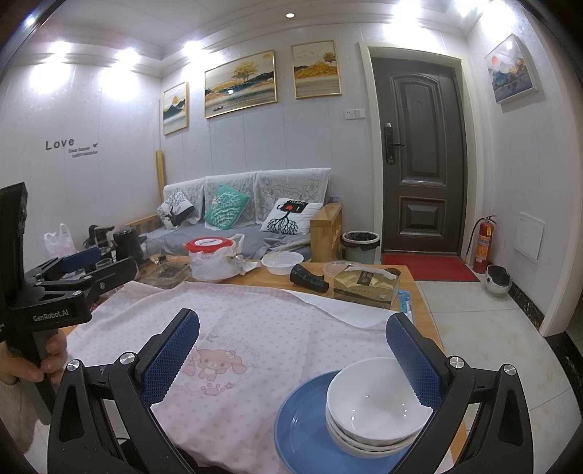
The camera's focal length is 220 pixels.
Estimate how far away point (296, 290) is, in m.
0.57
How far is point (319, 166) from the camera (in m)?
1.65
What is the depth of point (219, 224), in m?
1.71
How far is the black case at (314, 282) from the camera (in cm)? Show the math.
Physical size ≈ 11.5 cm
Opposite edges: (290, 270), (328, 289)
Size in pixels = √((328 - 290)² + (289 - 270)²) = 42 px
Depth = focal length · physical size / size in pixels = 220 · 11.5 / 42 = 60.2 cm
